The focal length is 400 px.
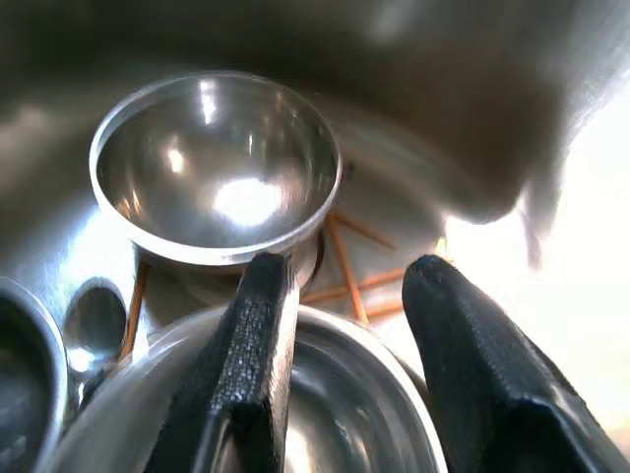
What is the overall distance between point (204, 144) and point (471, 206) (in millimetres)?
201

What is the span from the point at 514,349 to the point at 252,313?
44 millimetres

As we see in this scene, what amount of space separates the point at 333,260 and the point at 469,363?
0.722ft

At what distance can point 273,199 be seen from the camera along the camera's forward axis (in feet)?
0.893

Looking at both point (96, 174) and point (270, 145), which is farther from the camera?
point (270, 145)

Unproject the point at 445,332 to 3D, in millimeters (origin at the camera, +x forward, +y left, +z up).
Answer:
(77, -26, -19)

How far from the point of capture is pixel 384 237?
30.4cm

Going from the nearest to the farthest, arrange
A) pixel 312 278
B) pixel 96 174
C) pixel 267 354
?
pixel 267 354 < pixel 96 174 < pixel 312 278

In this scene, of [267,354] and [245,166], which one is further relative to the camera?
[245,166]

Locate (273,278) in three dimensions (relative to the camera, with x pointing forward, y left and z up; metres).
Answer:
(0.083, 0.008, -0.010)

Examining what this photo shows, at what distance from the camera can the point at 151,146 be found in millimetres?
265

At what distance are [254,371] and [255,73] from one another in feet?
0.925

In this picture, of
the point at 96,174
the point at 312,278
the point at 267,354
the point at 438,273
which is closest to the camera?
the point at 267,354

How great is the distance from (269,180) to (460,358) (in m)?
0.224

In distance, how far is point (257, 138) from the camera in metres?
0.282

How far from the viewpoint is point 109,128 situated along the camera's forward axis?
25.2 cm

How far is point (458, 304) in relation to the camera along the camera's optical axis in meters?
0.075

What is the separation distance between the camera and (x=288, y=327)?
0.252 ft

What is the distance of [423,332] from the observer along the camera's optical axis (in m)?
0.088

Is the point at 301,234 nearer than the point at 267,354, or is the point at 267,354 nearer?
the point at 267,354

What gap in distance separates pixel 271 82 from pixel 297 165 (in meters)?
0.064

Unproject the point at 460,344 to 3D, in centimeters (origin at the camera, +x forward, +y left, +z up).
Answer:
(7.0, -2.6, -2.0)

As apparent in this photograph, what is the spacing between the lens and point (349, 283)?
279 mm
